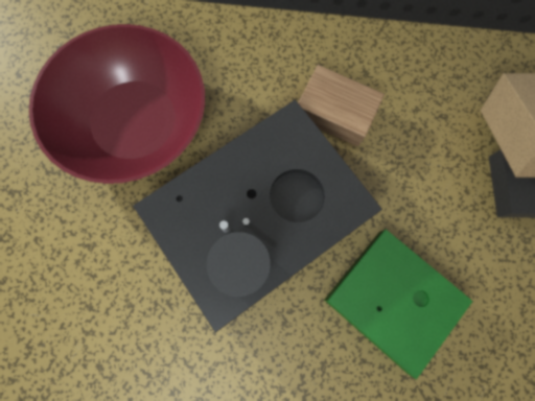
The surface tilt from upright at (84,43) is 26°.
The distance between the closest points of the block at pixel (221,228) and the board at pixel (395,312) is 14 mm.
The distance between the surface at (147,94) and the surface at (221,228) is 158 mm.
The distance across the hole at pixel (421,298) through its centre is 13 mm.
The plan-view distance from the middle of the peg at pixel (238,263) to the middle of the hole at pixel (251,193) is 54 mm.
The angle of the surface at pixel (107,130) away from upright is 90°.
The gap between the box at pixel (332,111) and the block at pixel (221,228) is 5 mm.
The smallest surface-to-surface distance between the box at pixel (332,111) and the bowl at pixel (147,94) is 75 mm.
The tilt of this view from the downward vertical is 13°.
